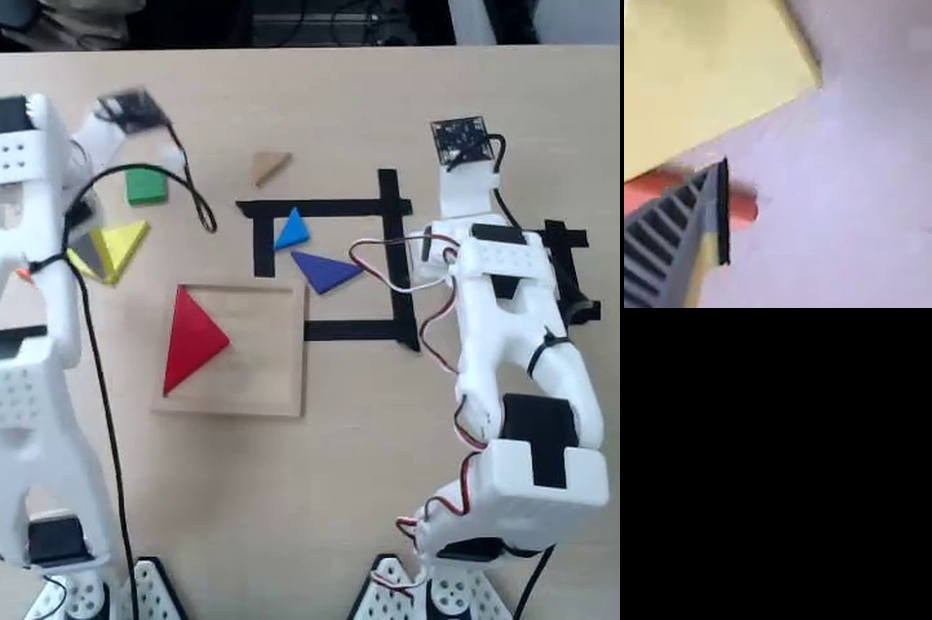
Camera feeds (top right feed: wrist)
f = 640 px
depth at the flat yellow triangle seen at <696, 33> - 142 millimetres
viewer distance to the surface at <744, 150> - 159 millimetres
the surface at <808, 133> depth - 157 millimetres
depth reading for the surface at <722, 277> - 182 millimetres
the surface at <671, 266> vs the surface at <647, 123> farther - the surface at <647, 123>
